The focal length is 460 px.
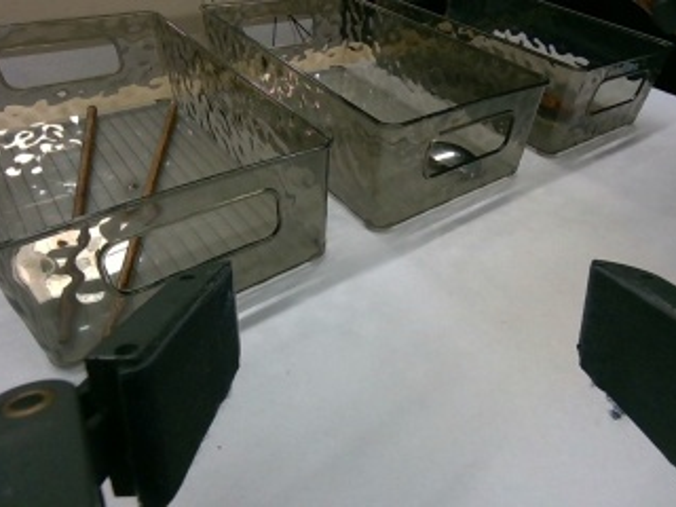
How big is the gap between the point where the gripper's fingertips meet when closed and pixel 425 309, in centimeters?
14.4

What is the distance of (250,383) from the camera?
0.701ft

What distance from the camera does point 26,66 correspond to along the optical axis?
0.365 meters

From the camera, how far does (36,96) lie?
0.377m

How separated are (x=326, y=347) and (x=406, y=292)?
0.194 feet

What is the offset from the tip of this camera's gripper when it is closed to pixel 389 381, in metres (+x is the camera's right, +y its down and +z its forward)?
(0.006, 0.054, 0.104)

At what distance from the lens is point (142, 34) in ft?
1.279

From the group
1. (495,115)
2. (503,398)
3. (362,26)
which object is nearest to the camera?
(503,398)

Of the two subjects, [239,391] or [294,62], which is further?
[294,62]

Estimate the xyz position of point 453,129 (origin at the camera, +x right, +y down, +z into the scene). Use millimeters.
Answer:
(71, -76, 276)

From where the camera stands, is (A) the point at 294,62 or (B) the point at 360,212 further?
(A) the point at 294,62

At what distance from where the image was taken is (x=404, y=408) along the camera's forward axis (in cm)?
20.5

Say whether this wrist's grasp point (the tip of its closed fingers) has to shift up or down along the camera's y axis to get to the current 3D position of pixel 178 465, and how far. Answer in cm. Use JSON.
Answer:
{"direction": "down", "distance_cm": 2.7}

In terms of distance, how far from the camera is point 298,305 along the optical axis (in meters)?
0.251

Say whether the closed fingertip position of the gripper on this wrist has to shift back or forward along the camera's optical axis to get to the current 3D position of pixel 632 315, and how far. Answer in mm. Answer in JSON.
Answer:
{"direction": "back", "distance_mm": 34}

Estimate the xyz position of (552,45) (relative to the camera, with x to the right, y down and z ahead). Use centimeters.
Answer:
(24.0, -23.3, 49.3)

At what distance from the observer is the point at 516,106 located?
0.303 meters

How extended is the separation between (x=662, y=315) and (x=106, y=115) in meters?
0.436

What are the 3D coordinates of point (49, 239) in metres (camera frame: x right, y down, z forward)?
(-0.106, -0.005, 0.176)

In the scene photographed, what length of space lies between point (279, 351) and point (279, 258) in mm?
54

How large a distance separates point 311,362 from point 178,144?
9.11 inches

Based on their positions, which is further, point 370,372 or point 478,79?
point 478,79

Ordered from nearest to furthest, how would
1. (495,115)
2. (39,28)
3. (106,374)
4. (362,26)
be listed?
1. (106,374)
2. (495,115)
3. (39,28)
4. (362,26)

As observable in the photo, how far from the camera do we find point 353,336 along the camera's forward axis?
23.6cm

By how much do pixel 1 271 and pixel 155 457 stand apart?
14.3 cm

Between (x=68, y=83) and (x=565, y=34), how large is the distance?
0.483 metres

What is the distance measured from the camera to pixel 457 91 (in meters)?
0.385
